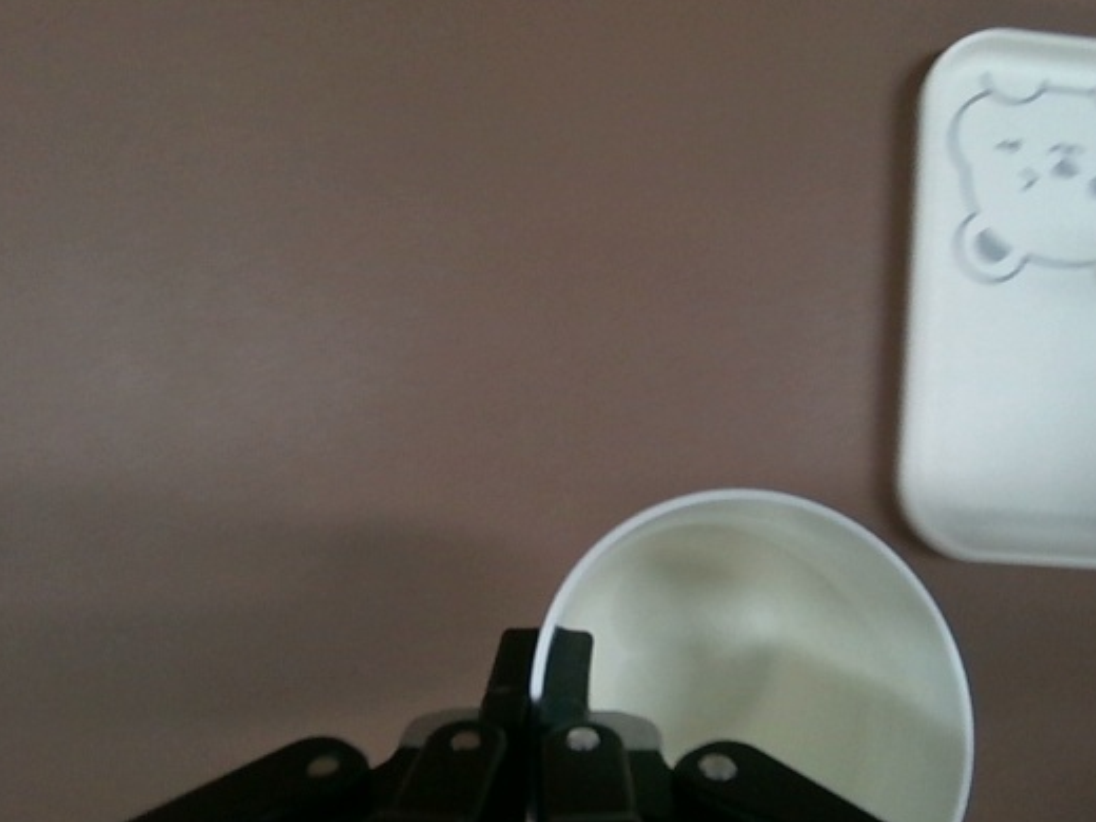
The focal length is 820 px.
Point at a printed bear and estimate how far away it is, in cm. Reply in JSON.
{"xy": [1067, 173], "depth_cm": 34.9}
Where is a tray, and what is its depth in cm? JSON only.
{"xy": [1082, 388], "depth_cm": 34.4}
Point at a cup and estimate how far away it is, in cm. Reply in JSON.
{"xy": [749, 616], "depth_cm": 18.9}
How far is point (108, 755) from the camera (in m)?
0.32
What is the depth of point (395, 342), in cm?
33.3
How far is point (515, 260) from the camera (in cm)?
33.8
